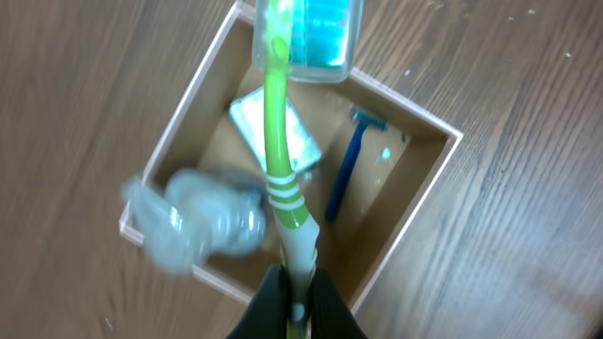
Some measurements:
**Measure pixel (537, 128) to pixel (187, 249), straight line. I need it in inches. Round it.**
14 in.

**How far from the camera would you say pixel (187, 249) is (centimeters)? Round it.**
17 cm.

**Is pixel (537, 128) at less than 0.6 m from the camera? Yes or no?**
Yes.

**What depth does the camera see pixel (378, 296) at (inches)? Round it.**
13 in.

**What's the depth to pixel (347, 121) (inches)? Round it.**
12 in.

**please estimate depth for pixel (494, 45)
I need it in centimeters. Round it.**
30 cm.

